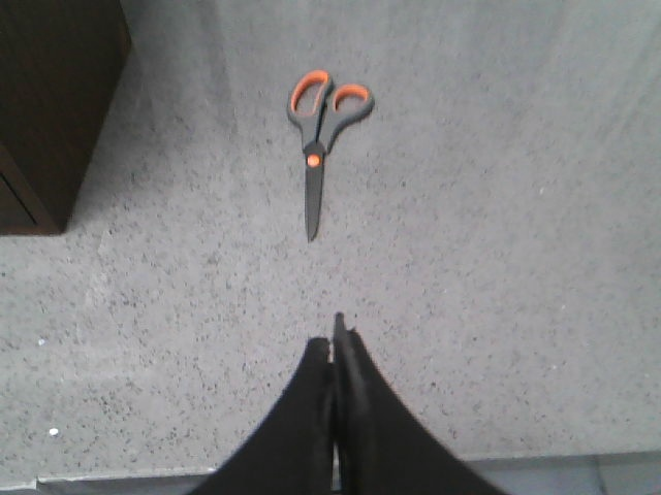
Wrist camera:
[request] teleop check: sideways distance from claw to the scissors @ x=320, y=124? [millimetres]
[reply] 12mm to the left, roughly.
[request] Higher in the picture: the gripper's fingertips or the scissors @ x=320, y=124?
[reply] In the picture, the scissors @ x=320, y=124 appears higher than the gripper's fingertips.
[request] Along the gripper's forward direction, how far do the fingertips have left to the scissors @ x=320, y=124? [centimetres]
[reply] Roughly 36.7cm.
